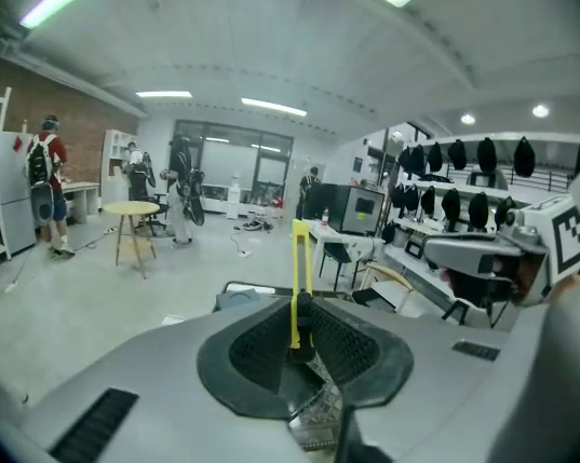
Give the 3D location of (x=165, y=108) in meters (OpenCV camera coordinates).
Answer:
(-3.535, -3.366, 3.220)

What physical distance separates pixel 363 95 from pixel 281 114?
2.206m

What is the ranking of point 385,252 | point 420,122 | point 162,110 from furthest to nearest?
1. point 420,122
2. point 162,110
3. point 385,252

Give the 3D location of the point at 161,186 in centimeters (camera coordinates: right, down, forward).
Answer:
(-357.9, -120.3, 378.3)

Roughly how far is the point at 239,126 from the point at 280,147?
4.271 feet

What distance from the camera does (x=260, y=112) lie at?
3.580m

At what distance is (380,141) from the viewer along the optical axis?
476.5cm

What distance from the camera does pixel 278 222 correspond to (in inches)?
168.82

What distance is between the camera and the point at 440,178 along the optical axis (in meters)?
1.112

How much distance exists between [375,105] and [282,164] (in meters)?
2.832

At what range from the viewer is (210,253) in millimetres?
2258

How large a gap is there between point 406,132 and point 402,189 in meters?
5.916

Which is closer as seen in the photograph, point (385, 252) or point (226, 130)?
point (385, 252)

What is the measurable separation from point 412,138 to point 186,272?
8.129 metres

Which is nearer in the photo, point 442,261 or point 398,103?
point 442,261

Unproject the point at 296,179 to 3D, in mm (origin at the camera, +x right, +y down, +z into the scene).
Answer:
(171, -1407, 4271)

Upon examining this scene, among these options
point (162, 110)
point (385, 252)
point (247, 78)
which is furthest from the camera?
point (162, 110)

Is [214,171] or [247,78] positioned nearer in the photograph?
[247,78]

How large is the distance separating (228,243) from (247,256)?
0.542 meters

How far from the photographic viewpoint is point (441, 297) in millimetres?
1424

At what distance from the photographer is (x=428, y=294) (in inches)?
62.18

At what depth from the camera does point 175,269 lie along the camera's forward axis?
171.3 centimetres

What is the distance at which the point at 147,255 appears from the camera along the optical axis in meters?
1.784
